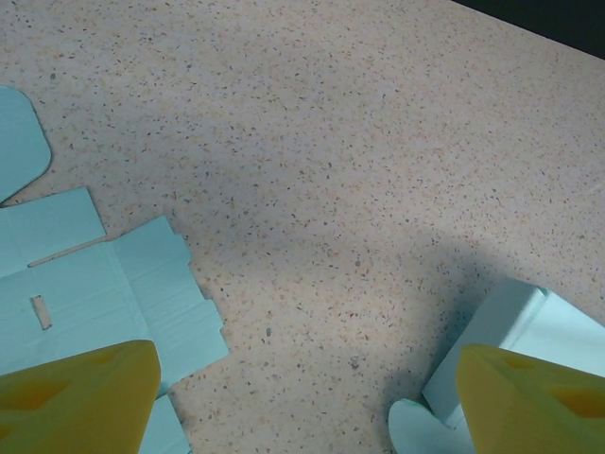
The difference in camera distance, point (427, 91) minus point (295, 318), is 0.12 m.
The scene depth at point (523, 305) is 0.22 m.
From the viewpoint of this photo, point (220, 80) is 0.30 m away.
